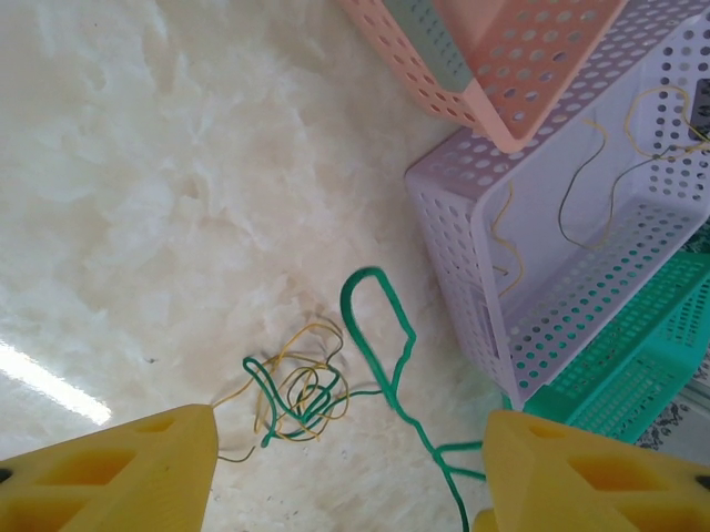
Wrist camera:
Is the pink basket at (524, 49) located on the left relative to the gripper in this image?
Nope.

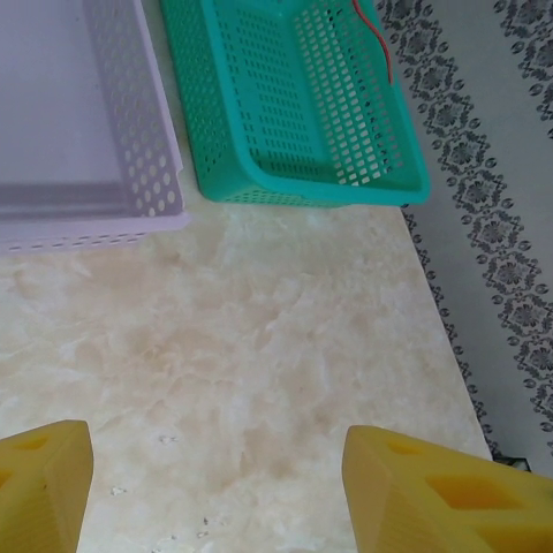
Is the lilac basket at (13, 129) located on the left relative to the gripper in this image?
Yep.

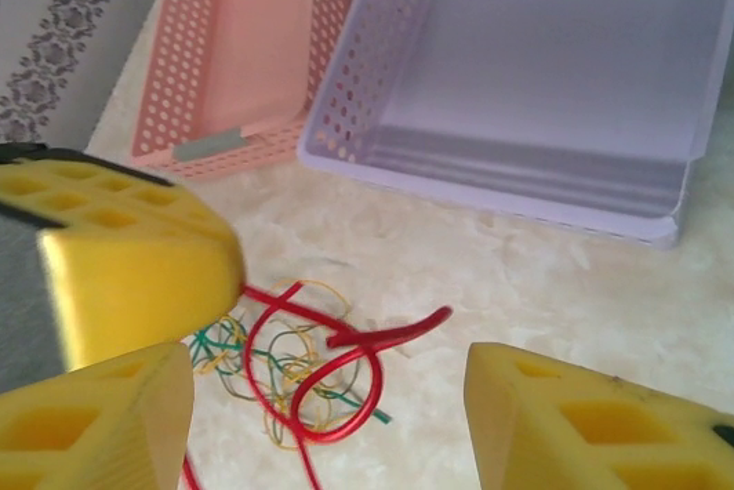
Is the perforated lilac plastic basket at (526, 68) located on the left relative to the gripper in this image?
Nope.

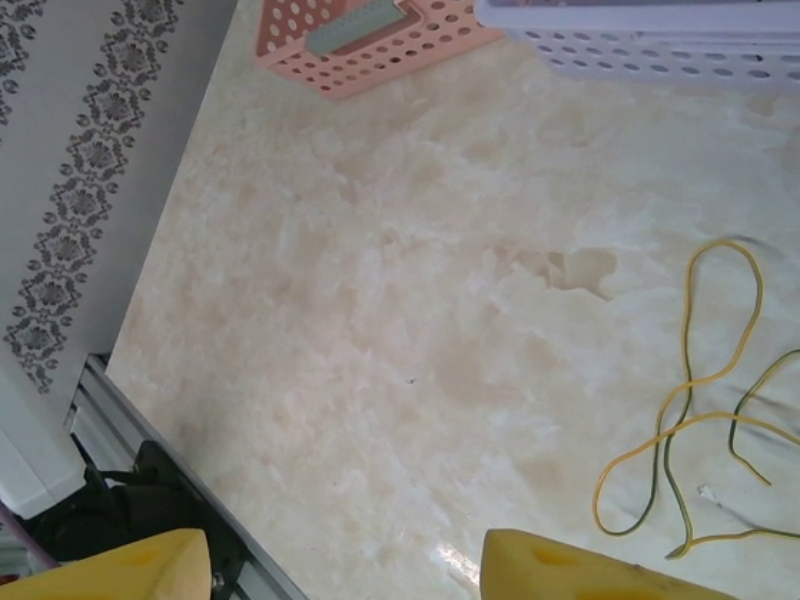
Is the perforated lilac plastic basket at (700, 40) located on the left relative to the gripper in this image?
Nope.

